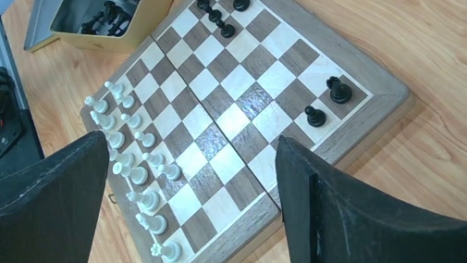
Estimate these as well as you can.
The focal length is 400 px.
TCP lateral offset to the white pawn at 153,222:
left 4.5 centimeters
gap fingertips the board at 222,90:
26.8 centimeters
forward fingertip travel left to the white pawn at 153,222:
6.9 centimeters
